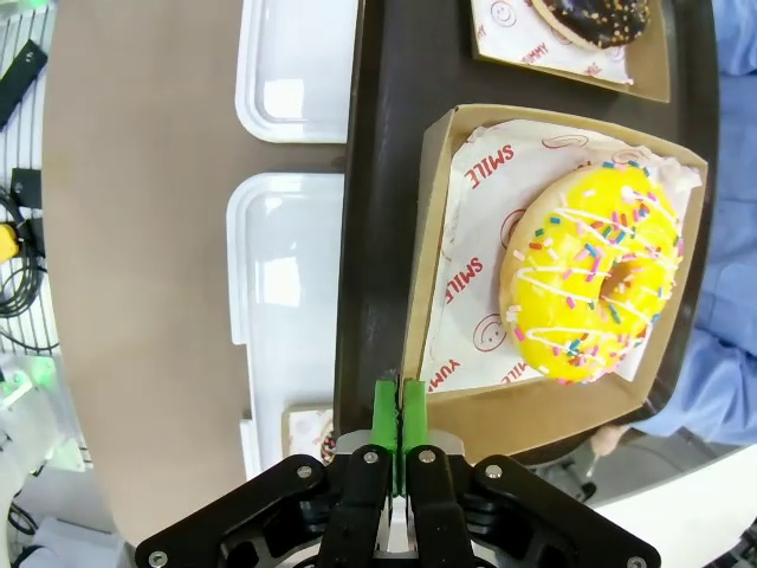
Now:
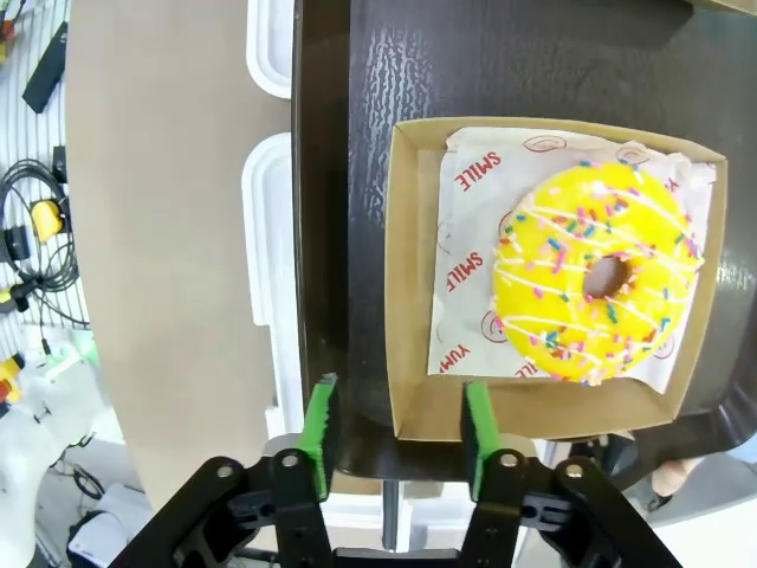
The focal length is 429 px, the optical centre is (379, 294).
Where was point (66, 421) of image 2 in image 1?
[26, 448]
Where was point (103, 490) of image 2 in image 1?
[36, 525]
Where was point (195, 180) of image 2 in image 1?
[177, 210]
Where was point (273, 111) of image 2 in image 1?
[258, 153]
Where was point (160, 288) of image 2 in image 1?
[136, 312]
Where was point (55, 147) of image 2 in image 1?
[13, 168]
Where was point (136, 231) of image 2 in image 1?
[114, 257]
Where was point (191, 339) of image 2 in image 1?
[165, 360]
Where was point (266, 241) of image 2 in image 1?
[247, 268]
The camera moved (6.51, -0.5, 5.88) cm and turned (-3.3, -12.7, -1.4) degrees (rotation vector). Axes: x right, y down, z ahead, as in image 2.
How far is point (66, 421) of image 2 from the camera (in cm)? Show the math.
In image 1: (26, 448)
Lens distortion: too large to triangulate
Estimated depth ≈ 53.6 cm
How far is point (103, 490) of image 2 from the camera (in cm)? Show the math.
In image 1: (36, 525)
Lens distortion: too large to triangulate
Estimated depth ≈ 179.8 cm
